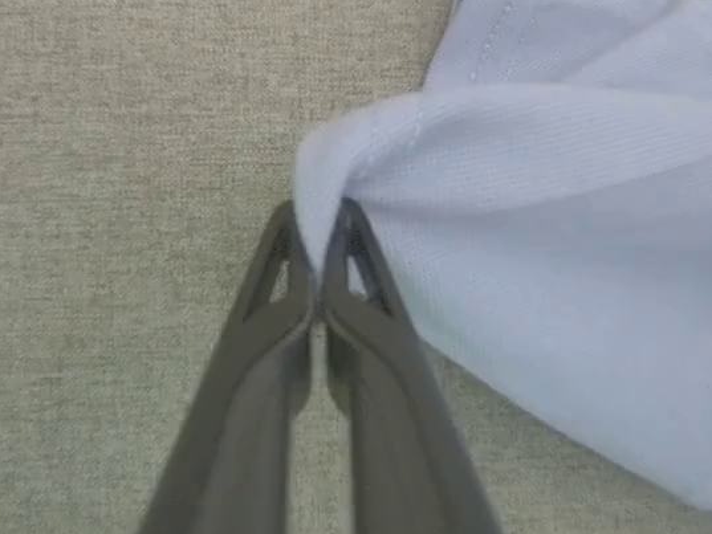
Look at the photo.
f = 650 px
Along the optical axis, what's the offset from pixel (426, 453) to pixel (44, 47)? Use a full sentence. Along the optical axis, pixel (44, 47) lies beyond pixel (426, 453) by 7.4 centimetres.
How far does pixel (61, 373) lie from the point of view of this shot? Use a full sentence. Pixel (61, 373) is at a depth of 14.5 centimetres.
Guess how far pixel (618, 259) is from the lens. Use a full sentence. Measured from the camera, pixel (618, 259) is 14.8 centimetres away.
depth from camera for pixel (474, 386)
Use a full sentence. Pixel (474, 386) is at a depth of 16.5 centimetres.
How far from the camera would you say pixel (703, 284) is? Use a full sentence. From where the picture was taken, pixel (703, 284) is about 15.9 centimetres away.
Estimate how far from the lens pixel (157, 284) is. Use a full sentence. The distance between the camera and pixel (157, 284) comes out to 14.7 centimetres.
